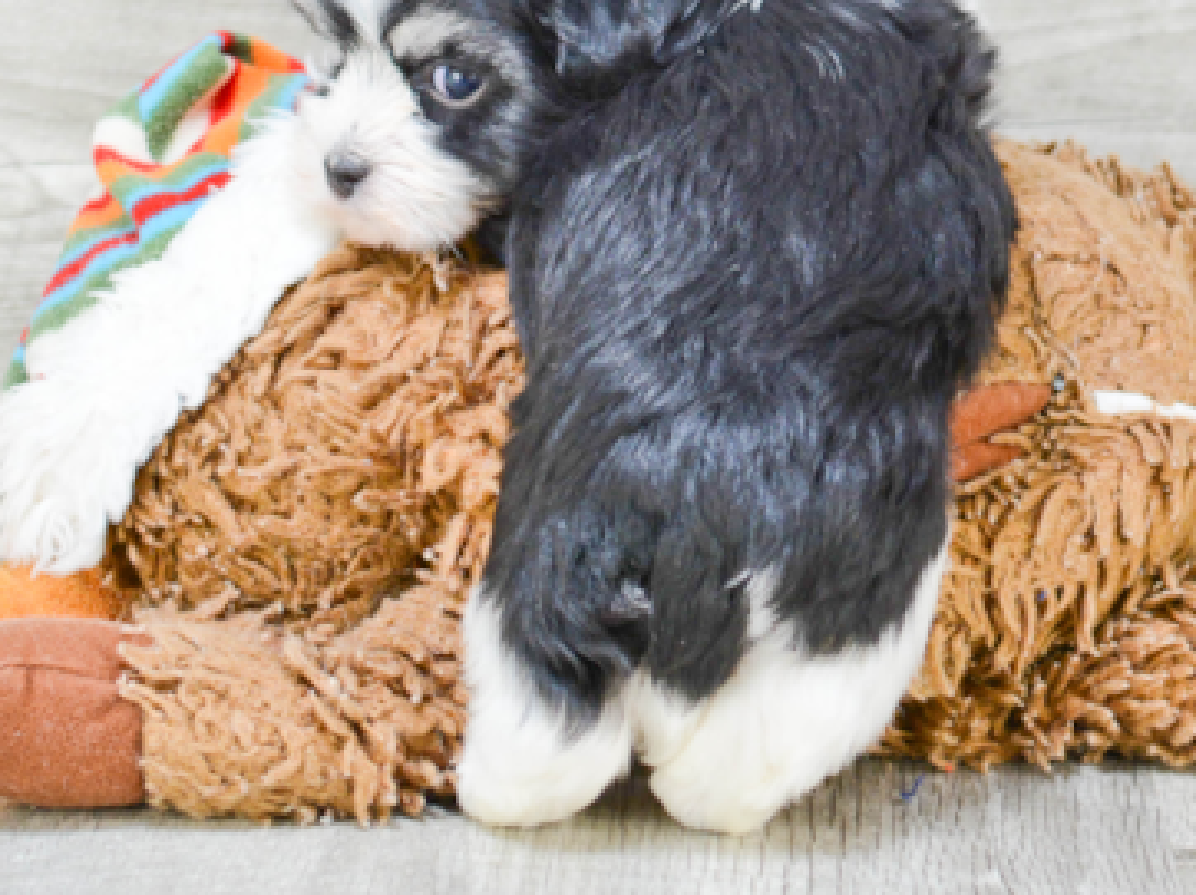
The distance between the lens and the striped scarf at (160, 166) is 90.9 centimeters.
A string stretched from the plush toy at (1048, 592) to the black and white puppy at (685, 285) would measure 12.8 centimeters.
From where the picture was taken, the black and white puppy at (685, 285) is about 80.3 centimeters away.
